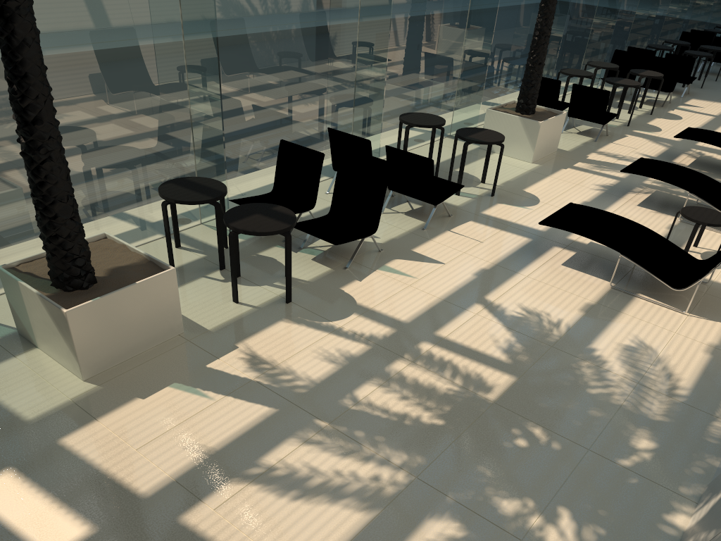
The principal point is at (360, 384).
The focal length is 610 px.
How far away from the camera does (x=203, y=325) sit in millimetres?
5656

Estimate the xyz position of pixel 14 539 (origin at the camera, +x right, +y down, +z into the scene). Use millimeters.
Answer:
(-2080, 932, 3689)

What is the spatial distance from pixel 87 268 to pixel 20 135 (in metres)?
1.02

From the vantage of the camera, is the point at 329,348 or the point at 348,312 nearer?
the point at 329,348

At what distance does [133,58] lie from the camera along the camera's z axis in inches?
231

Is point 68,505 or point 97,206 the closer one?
point 68,505

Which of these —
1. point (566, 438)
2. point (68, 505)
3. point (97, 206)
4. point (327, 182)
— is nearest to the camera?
point (68, 505)

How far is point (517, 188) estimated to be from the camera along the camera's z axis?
9137mm

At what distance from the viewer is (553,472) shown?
4.46 m

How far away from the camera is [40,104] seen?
13.2ft

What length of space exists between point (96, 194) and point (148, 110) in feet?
3.31

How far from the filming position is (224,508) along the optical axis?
398 cm

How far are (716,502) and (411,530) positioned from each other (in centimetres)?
194

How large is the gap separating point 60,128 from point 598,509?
18.4ft

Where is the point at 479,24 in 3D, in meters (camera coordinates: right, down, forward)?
(1.90, -5.79, 9.86)

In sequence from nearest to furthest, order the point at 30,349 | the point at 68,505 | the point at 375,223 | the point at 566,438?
the point at 68,505 < the point at 566,438 < the point at 30,349 < the point at 375,223

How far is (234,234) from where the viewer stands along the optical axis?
18.3 ft

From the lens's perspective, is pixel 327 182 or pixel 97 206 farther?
pixel 327 182

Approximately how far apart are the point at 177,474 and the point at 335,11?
6.35 m

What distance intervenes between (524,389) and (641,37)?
49.3 feet

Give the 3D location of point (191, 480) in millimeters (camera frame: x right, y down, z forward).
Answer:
(-1142, 650, 4156)

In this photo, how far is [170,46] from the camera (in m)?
6.11

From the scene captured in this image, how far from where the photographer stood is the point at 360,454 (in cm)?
447
